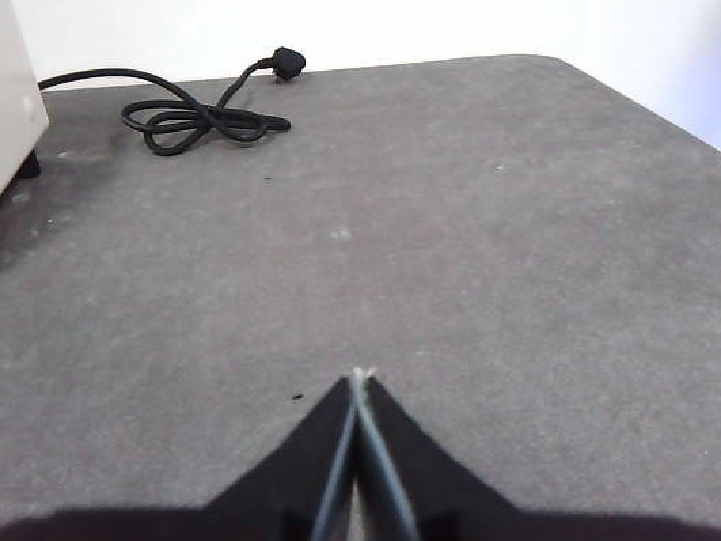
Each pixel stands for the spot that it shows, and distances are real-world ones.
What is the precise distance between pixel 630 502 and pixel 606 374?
0.235ft

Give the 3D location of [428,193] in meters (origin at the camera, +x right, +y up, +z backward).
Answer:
(0.051, 0.058, -0.459)

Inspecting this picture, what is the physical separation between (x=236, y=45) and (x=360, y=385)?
658 millimetres

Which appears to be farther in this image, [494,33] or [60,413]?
[494,33]

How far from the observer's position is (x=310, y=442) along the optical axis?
0.314ft

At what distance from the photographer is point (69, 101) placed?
0.65 metres

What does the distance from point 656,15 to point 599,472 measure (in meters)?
0.72

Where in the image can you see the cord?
(200, 117)

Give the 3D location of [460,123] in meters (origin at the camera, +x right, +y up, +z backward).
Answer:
(0.095, 0.140, -0.581)

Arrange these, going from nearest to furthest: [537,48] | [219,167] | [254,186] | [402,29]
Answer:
[254,186], [219,167], [402,29], [537,48]

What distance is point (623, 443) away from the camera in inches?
10.35

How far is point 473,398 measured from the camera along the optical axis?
286 millimetres

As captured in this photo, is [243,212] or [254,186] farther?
[254,186]

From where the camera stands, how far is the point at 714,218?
42.0 cm

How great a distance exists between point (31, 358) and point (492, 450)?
232mm

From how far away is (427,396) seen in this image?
11.31 inches

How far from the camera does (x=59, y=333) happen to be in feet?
1.08

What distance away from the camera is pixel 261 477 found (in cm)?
8.5
